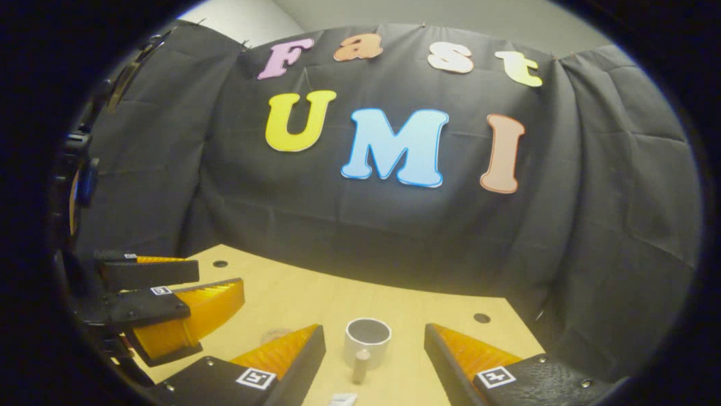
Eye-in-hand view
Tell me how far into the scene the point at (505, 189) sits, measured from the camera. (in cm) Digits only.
63.4

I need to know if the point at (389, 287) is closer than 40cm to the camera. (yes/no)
no

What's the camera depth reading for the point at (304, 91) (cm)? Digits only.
83.7

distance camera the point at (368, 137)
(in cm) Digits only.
76.3

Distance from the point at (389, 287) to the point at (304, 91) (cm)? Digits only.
96.0

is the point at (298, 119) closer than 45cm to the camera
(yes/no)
no

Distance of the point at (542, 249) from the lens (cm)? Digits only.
59.7

